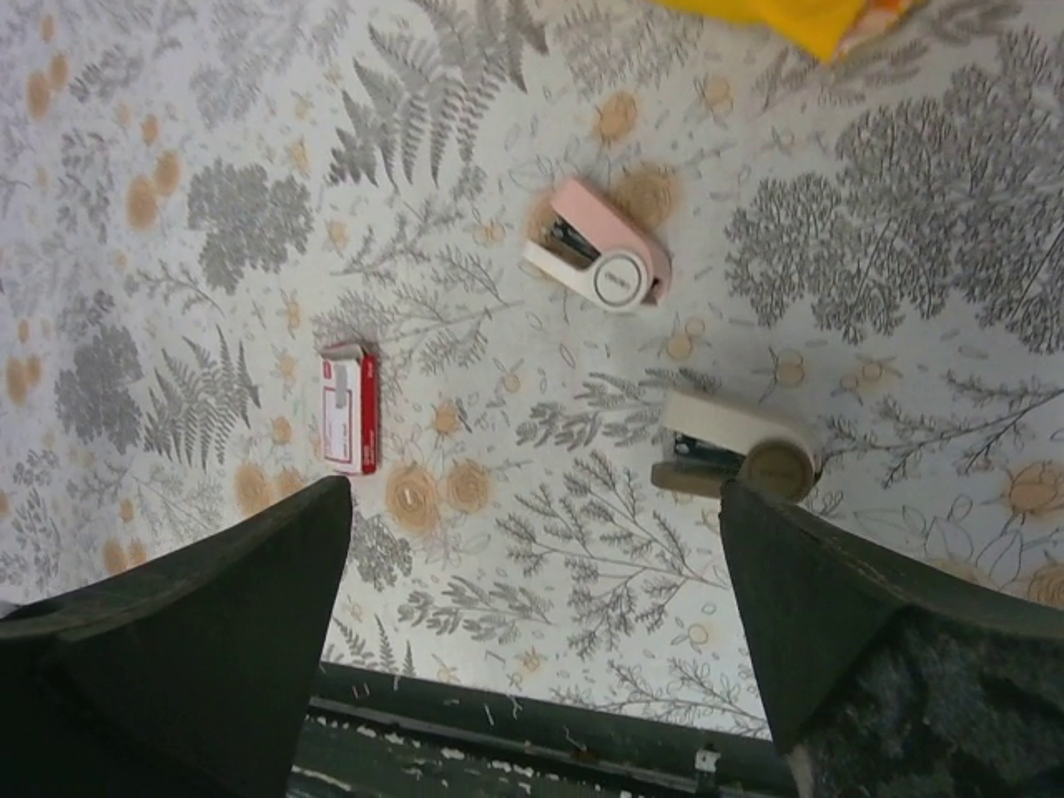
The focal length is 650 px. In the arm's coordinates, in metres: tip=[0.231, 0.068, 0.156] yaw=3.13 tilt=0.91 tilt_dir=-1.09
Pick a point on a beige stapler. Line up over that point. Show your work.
Beige stapler: at (737, 449)
Where the gripper would land: (706, 424)
Gap right in the image ~ 0.013 m
Gap up in the image ~ -0.009 m
Image right, in the arm's axes = (cos(yaw), sin(yaw)) = (cos(3.13), sin(3.13)) = (-1.000, 0.012)
Image up, in the arm's axes = (-sin(yaw), cos(yaw)) = (-0.012, -1.000)
Move = gap right * image right + gap up * image up = 0.013 * (-1.000, 0.012) + (-0.009) * (-0.012, -1.000) = (-0.013, 0.009) m
New position = tip + move = (0.231, 0.068) + (-0.013, 0.009) = (0.218, 0.077) m
Length of the move = sqrt((-0.013)**2 + 0.009**2) = 0.016 m
Lined up already (within 0.02 m)? 0.016 < 0.02, so yes
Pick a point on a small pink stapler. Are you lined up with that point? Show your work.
Small pink stapler: at (599, 250)
Where the gripper would land: (706, 424)
Gap right in the image ~ -0.047 m
Gap up in the image ~ 0.070 m
Image right, in the arm's axes = (cos(yaw), sin(yaw)) = (cos(3.13), sin(3.13)) = (-1.000, 0.012)
Image up, in the arm's axes = (-sin(yaw), cos(yaw)) = (-0.012, -1.000)
Move = gap right * image right + gap up * image up = -0.047 * (-1.000, 0.012) + 0.070 * (-0.012, -1.000) = (0.046, -0.071) m
New position = tip + move = (0.231, 0.068) + (0.046, -0.071) = (0.277, -0.003) m
Length of the move = sqrt(0.046**2 + (-0.071)**2) = 0.085 m
Lined up (within 0.02 m)? 0.085 >= 0.02, so no
